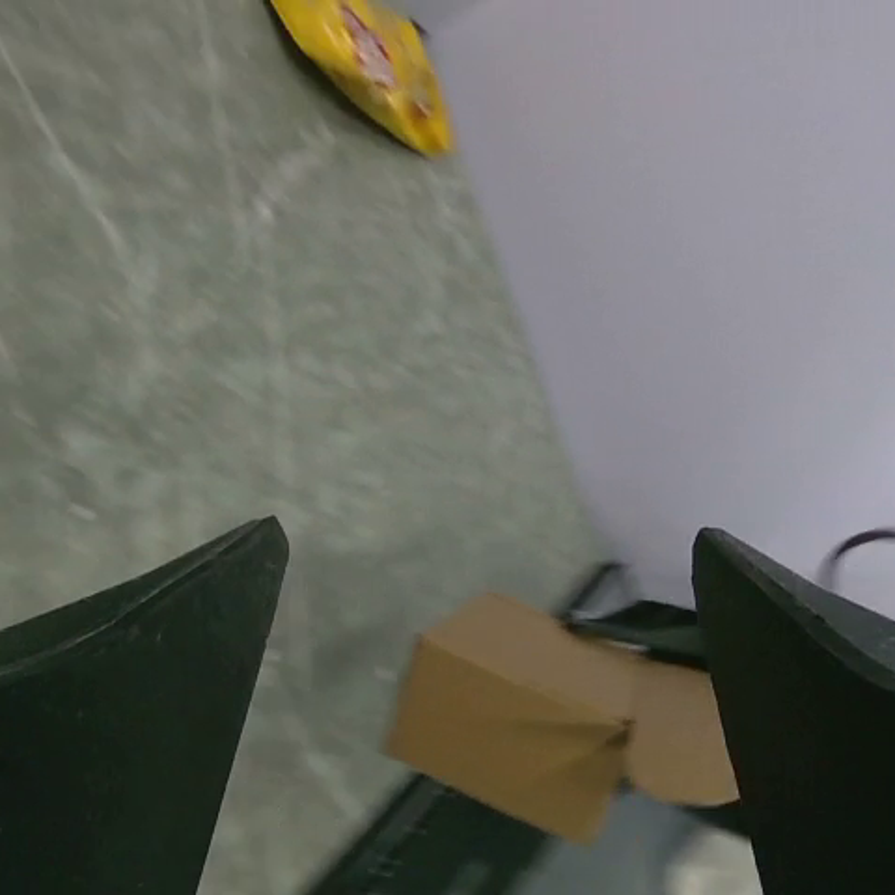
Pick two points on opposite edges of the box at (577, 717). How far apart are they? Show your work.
True size ≈ 9.5 cm
Opposite edges: (536, 825), (606, 644)
Apparent size = √((606 - 536)² + (825 - 644)²) = 194 px
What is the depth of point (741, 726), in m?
0.12
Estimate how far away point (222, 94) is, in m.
0.56
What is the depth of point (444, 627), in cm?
34.3
